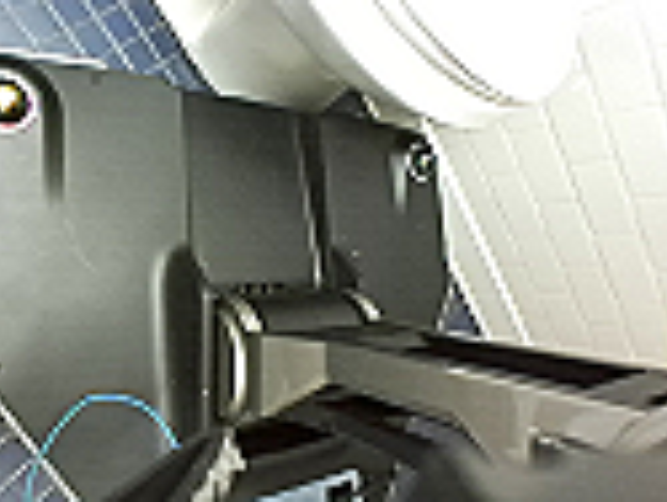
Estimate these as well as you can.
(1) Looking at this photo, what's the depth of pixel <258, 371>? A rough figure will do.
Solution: 42 cm
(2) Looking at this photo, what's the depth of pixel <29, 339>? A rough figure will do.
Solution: 39 cm
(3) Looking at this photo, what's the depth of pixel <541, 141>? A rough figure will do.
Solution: 90 cm
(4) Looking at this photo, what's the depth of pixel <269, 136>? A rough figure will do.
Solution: 64 cm
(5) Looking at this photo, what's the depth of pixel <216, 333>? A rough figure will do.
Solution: 46 cm
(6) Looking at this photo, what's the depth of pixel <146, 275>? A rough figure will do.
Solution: 47 cm
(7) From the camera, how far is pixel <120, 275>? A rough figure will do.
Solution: 45 cm
